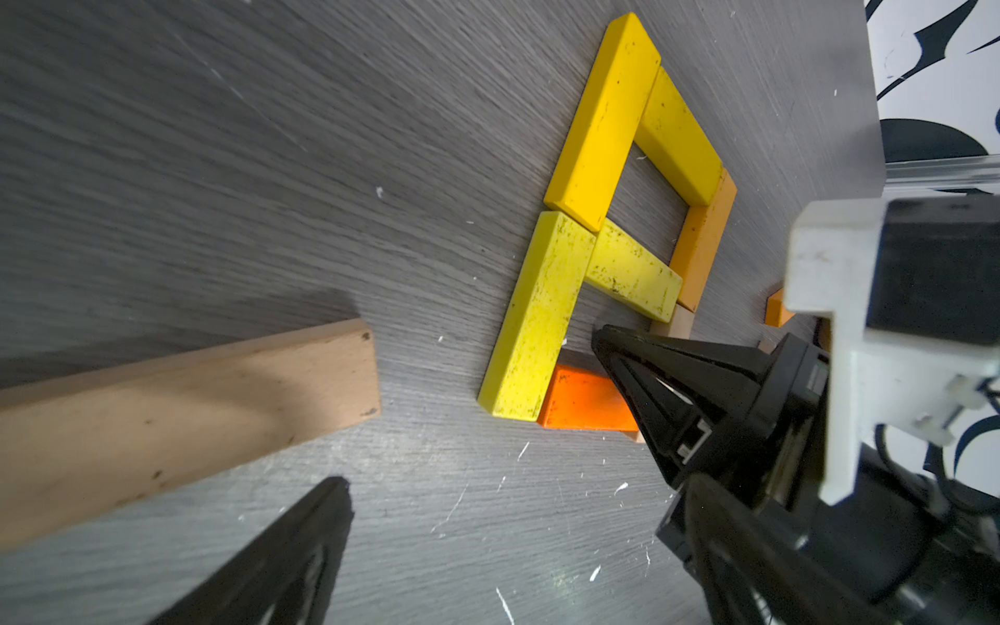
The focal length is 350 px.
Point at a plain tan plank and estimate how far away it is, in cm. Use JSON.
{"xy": [116, 435], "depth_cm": 8.2}
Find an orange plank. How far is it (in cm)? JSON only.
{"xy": [585, 402], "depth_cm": 18.5}
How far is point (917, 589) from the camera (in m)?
0.111
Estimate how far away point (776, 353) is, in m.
0.160
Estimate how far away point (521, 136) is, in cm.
15.1
